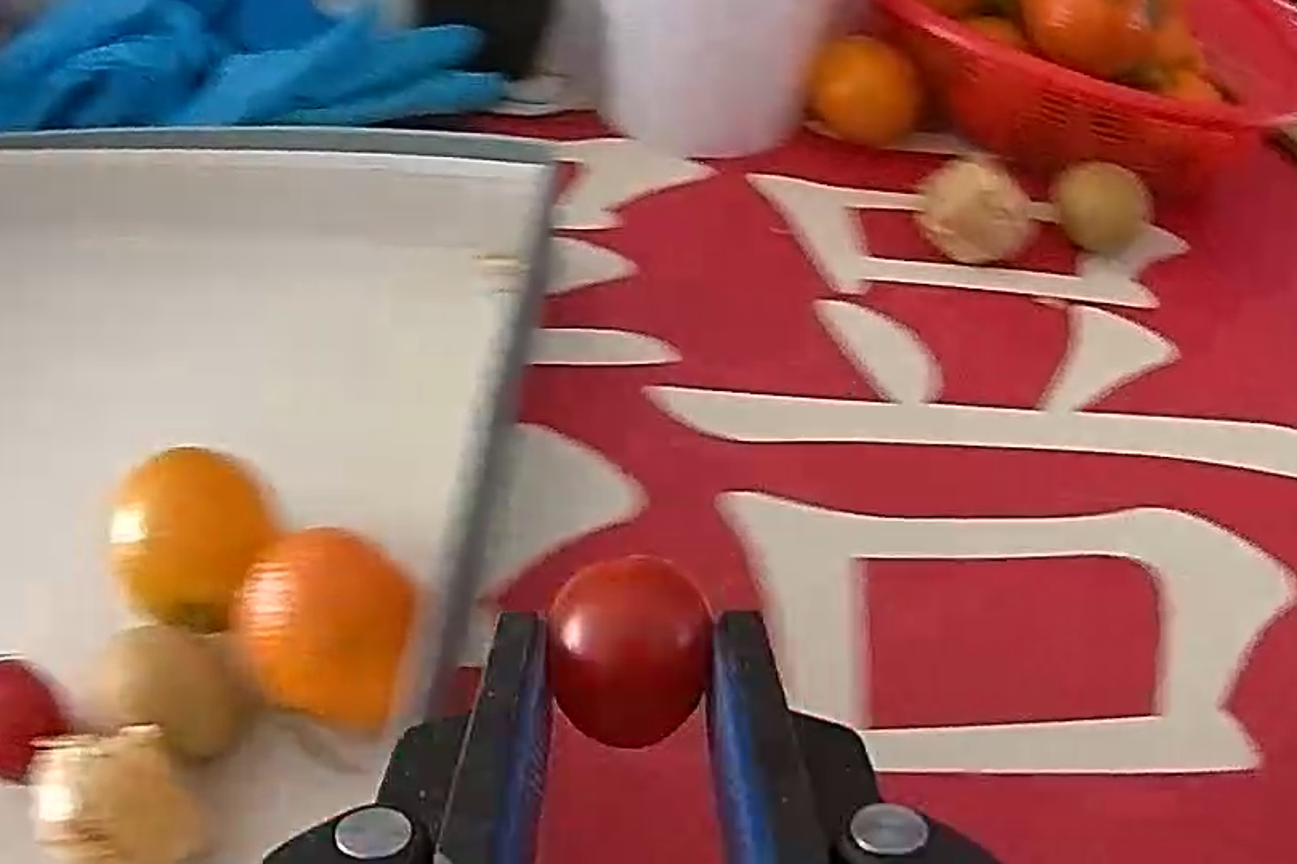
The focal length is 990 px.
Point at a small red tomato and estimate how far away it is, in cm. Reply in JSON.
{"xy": [629, 654], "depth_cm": 10.8}
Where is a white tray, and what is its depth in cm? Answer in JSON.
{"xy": [265, 218], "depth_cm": 24.7}
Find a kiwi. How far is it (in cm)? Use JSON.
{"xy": [1102, 205], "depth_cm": 24.0}
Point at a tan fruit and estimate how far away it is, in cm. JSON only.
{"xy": [978, 210], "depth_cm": 23.8}
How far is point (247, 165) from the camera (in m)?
0.24
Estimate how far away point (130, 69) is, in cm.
25.4
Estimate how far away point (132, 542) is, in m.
0.16
